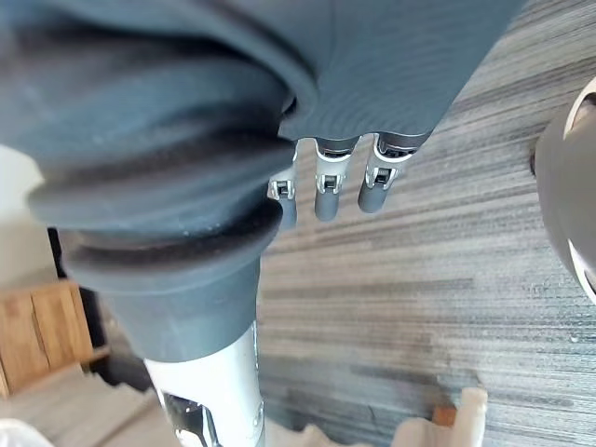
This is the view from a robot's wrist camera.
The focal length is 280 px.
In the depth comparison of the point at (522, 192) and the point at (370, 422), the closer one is the point at (522, 192).
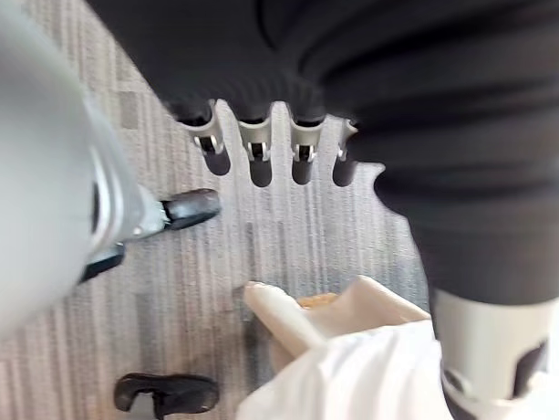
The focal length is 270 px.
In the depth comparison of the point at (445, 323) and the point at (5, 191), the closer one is the point at (445, 323).
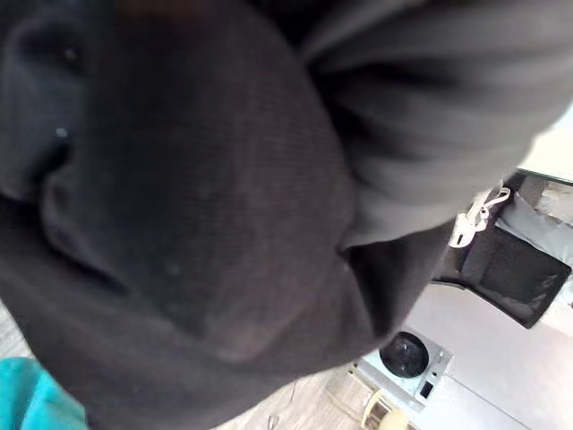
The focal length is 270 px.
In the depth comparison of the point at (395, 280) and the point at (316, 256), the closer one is the point at (316, 256).
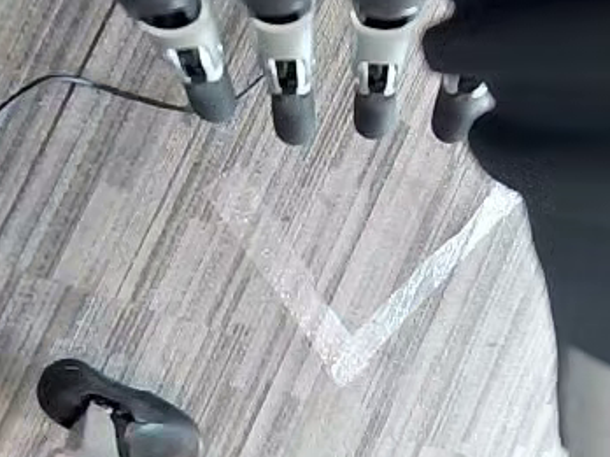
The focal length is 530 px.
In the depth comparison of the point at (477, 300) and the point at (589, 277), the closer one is the point at (589, 277).
